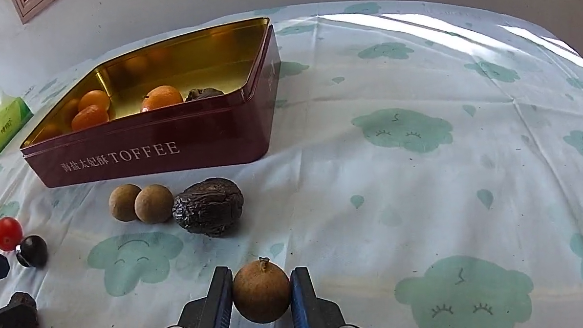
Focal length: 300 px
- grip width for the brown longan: 0.9 inches
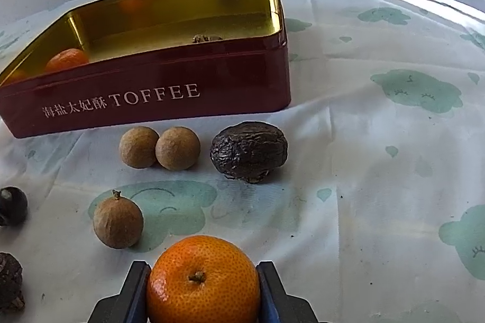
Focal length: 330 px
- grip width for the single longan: 1.1 inches
